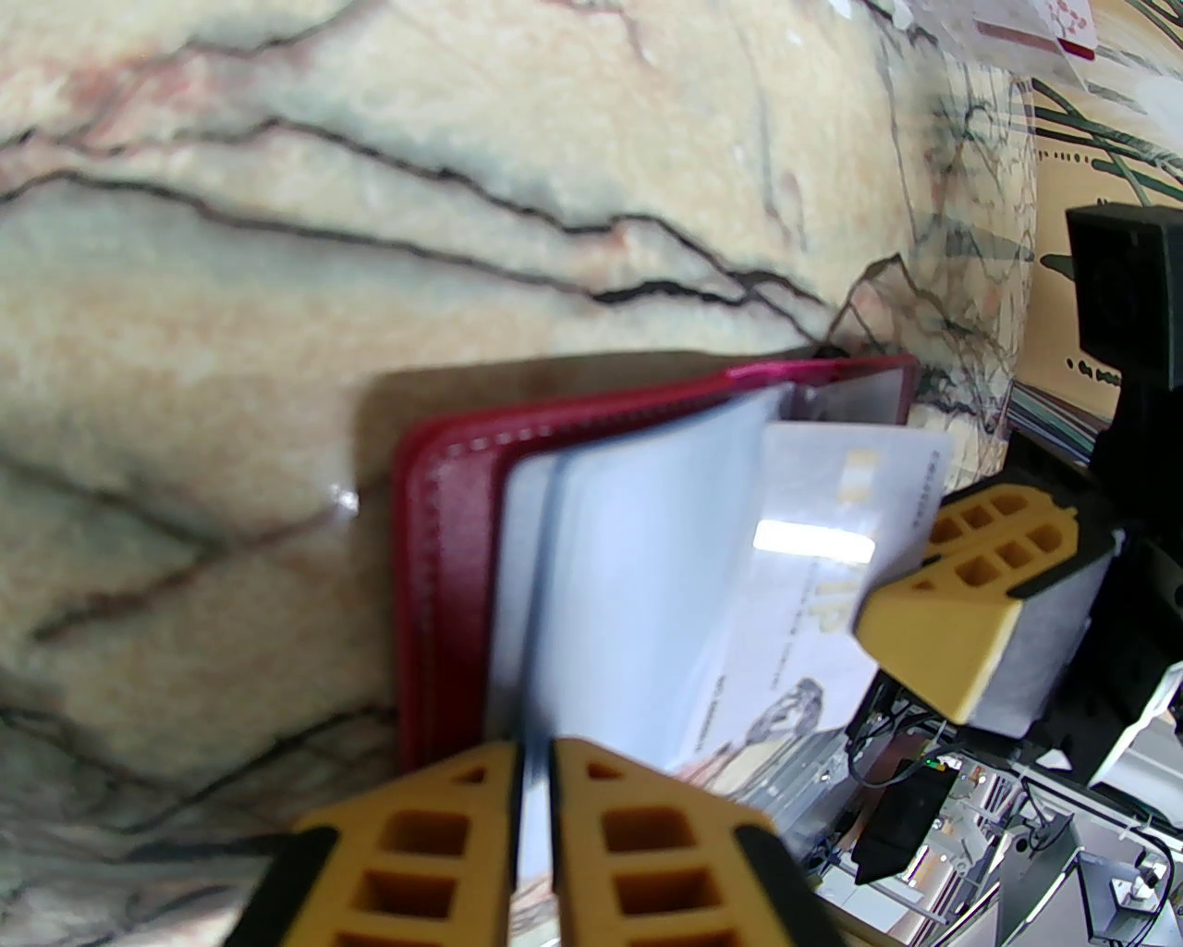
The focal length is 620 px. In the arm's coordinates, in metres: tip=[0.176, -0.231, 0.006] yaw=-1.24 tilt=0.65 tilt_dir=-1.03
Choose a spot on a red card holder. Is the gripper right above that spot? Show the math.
Red card holder: at (454, 465)
Spot straight below the gripper: (494, 730)
Error right in the picture ≈ -0.009 m
Error up in the picture ≈ 0.050 m
Picture right, in the arm's axes = (cos(yaw), sin(yaw)) = (cos(-1.24), sin(-1.24)) = (0.325, -0.946)
Picture up, in the arm's axes = (-sin(yaw), cos(yaw)) = (0.946, 0.325)
Move = error right * picture right + error up * picture up = -0.009 * (0.325, -0.946) + 0.050 * (0.946, 0.325) = (0.044, 0.025) m
New position = tip + move = (0.176, -0.231) + (0.044, 0.025) = (0.220, -0.206) m
Length of the move = sqrt(0.044^2 + 0.025^2) = 0.051 m
Lined up (within 0.02 m)? 0.051 >= 0.02, so no
